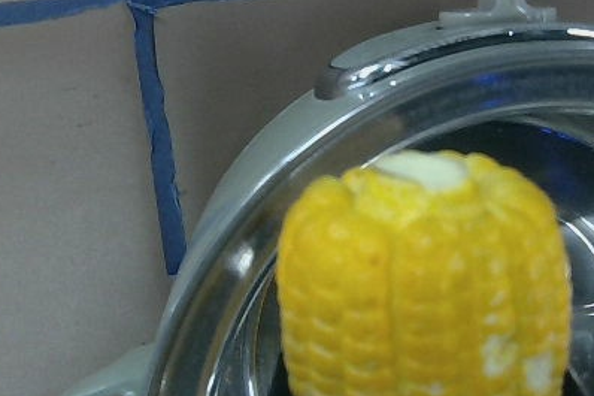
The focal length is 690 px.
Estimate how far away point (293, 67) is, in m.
0.308
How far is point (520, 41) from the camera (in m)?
0.192
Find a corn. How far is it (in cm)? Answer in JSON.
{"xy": [424, 290], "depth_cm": 12.0}
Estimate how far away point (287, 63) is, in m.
0.308
